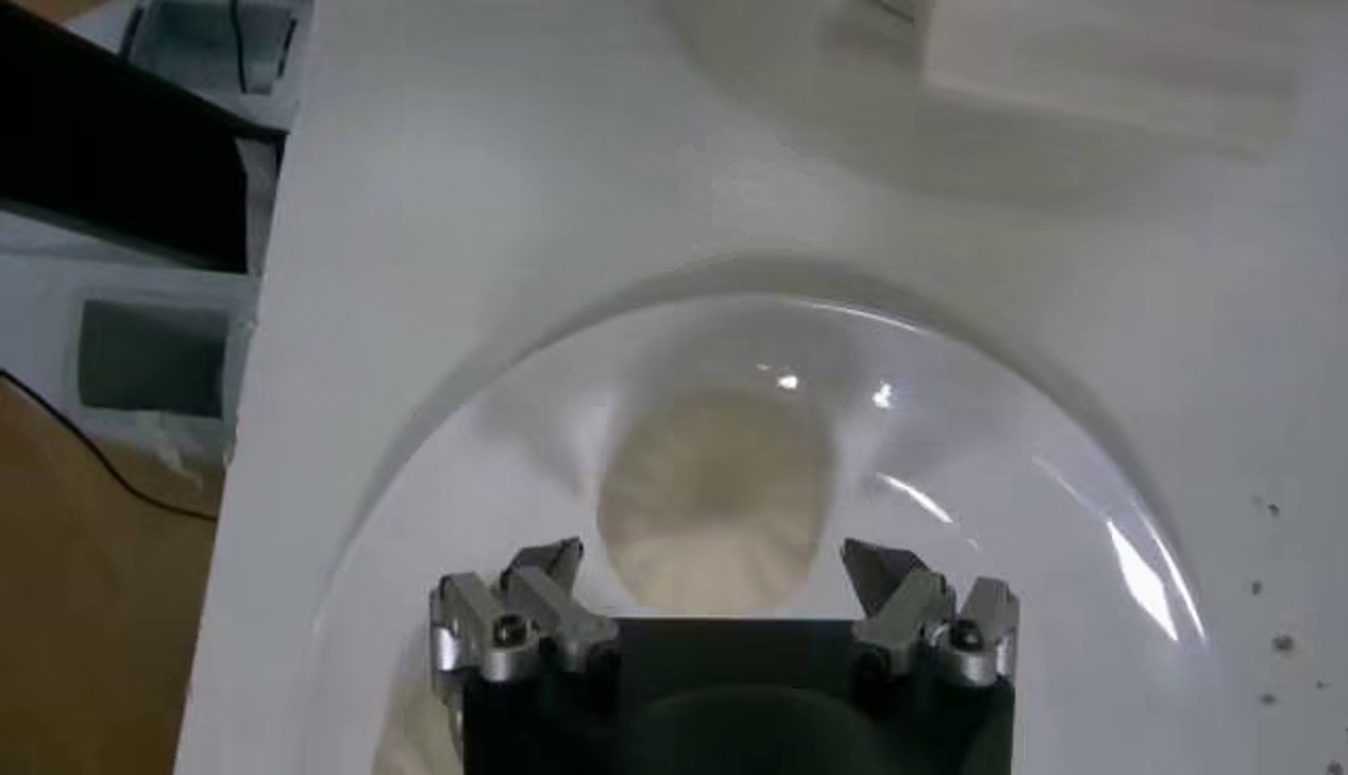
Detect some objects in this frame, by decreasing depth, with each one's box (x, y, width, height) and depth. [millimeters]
1. round beige dumpling: [598, 392, 228, 223]; 259 mm
2. white plate: [299, 295, 946, 480]; 256 mm

